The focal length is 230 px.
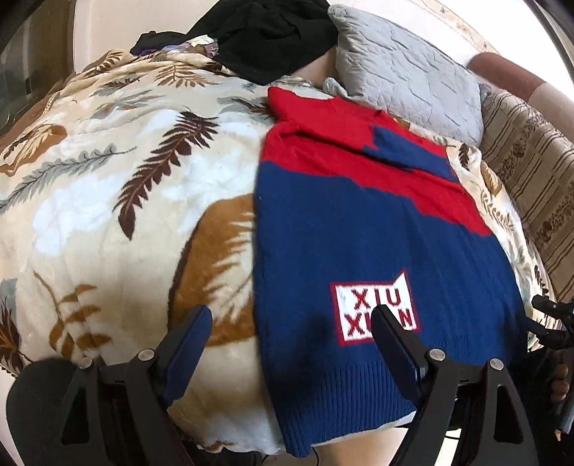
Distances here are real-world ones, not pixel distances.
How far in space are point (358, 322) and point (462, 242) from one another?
214mm

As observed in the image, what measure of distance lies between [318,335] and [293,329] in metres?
0.017

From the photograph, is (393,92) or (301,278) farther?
(393,92)

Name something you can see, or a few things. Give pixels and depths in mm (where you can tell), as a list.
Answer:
- leaf-print blanket (100, 195): 158 mm
- grey quilted pillow (408, 67): 446 mm
- striped cushion (536, 173)

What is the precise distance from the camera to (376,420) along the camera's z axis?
0.106m

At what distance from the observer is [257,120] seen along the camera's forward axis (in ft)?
1.012

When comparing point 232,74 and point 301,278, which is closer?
point 301,278

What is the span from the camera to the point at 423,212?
0.261m

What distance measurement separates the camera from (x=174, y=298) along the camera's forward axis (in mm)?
130

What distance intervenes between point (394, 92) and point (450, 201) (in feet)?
1.036

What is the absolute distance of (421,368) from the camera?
5.8 centimetres

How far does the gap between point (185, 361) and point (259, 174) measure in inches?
7.14

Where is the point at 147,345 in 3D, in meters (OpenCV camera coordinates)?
(-0.083, 0.065, 0.106)

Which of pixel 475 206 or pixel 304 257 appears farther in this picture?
pixel 475 206

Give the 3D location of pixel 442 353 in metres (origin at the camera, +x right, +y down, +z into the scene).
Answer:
(0.057, 0.043, 0.062)

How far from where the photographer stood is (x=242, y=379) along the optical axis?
11.1 centimetres

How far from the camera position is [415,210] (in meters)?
0.257

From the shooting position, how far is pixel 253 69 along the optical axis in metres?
0.454
